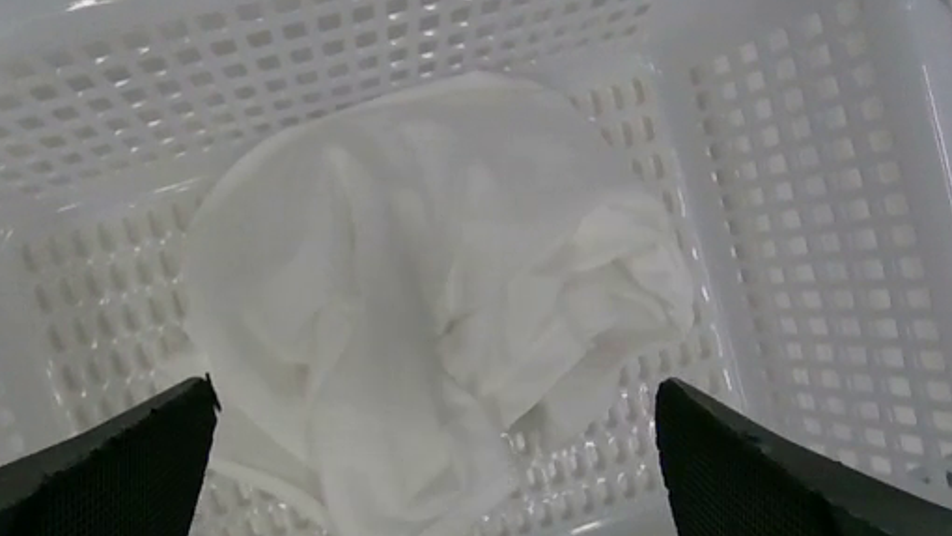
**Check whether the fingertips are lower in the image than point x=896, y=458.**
no

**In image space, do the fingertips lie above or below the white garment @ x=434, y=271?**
below

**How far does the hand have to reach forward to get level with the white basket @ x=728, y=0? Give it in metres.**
0.165 metres

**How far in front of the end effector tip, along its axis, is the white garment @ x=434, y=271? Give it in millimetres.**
97 millimetres

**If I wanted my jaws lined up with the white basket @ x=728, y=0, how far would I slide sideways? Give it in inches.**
right 4.1 inches

